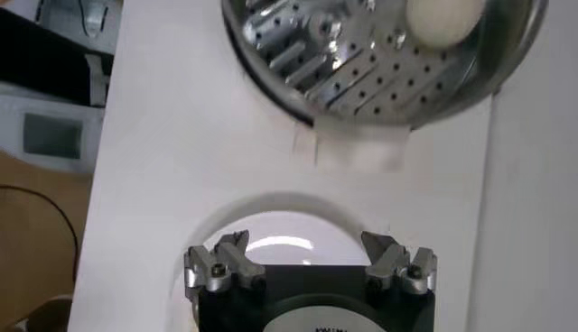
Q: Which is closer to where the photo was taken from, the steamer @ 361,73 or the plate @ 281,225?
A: the steamer
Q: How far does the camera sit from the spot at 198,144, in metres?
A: 0.441 metres
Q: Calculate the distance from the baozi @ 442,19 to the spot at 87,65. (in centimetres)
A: 96.2 centimetres
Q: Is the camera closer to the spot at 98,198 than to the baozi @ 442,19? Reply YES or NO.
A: NO
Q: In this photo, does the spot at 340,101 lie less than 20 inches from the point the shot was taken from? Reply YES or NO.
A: YES
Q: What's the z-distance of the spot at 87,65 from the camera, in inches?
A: 34.3 inches
